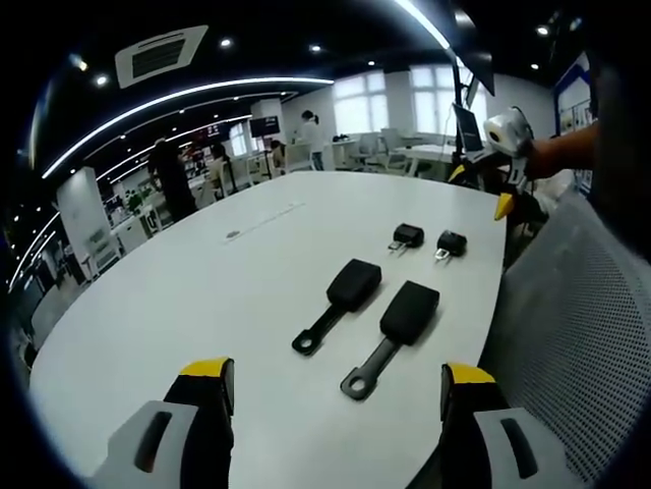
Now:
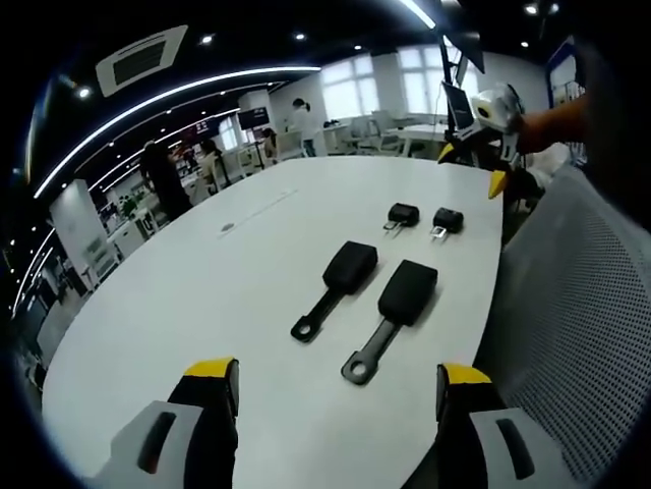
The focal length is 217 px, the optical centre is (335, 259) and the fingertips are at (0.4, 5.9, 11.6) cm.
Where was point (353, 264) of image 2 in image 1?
[357, 282]
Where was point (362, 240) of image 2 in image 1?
[367, 259]
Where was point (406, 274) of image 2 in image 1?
[409, 295]
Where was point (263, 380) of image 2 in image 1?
[262, 388]
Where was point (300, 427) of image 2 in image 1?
[297, 436]
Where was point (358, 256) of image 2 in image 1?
[362, 274]
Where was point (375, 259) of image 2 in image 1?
[379, 278]
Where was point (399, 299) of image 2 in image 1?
[401, 319]
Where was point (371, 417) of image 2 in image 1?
[368, 431]
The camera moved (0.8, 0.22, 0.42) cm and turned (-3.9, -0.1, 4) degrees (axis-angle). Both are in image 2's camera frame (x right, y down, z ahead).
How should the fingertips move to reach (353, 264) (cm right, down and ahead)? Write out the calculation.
Same point in image 1: (357, 282)
Lens distortion: small
Without the rotation = (357, 282) rotated by (3.9, 0.1, -4) degrees = (358, 266)
Disparity in x = 358 − 353 = 5 px, too small to triangulate
Depth ≈ 27.8 cm
Right of the camera = (x − centre x) × depth / focal length = (353 − 335) × 27.8 / 217 = 2.3 cm
Down from the camera = (y − centre y) × depth / focal length = (264 − 259) × 27.8 / 217 = 0.6 cm
Offset = (right, down, depth) − fingertips = (2.3, 0.6, 27.8) − (0.4, 5.9, 11.6) = (1.9, -5.3, 16.2) cm
Would closing now pinch that exact spot? no
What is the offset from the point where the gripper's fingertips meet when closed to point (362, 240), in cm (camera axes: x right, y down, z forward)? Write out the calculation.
Same point in image 1: (367, 259)
Lens distortion: small
Without the rotation = (367, 259) rotated by (3.9, 0.1, -4) degrees = (367, 242)
Disparity in x = 367 − 362 = 5 px, too small to triangulate
Depth ≈ 36.3 cm
Right of the camera = (x − centre x) × depth / focal length = (362 − 335) × 36.3 / 217 = 4.5 cm
Down from the camera = (y − centre y) × depth / focal length = (240 − 259) × 36.3 / 217 = -3.2 cm
Offset = (right, down, depth) − fingertips = (4.5, -3.2, 36.3) − (0.4, 5.9, 11.6) = (4.1, -9.1, 24.7) cm
Would closing now pinch that exact spot? no
